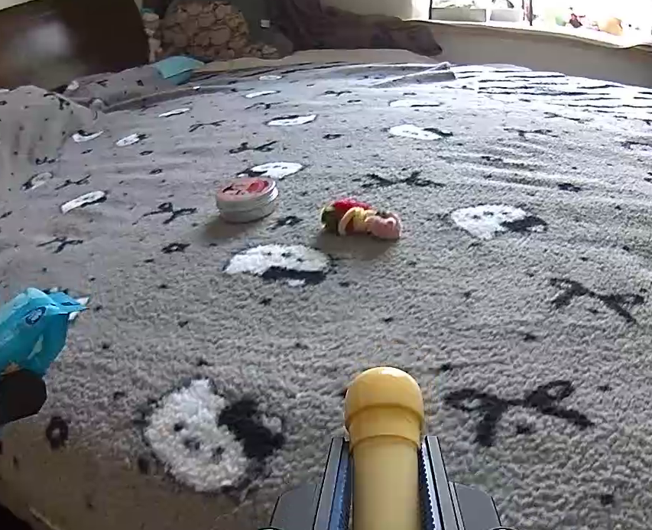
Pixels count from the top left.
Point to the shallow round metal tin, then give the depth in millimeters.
(247,199), 496 millimetres
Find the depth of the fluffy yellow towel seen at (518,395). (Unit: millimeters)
not in the image
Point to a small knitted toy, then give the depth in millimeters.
(361,217), 441 millimetres
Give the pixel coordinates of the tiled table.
not in this picture
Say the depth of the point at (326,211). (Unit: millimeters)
roughly 447 millimetres
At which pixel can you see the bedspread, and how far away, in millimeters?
(533,310), 321 millimetres
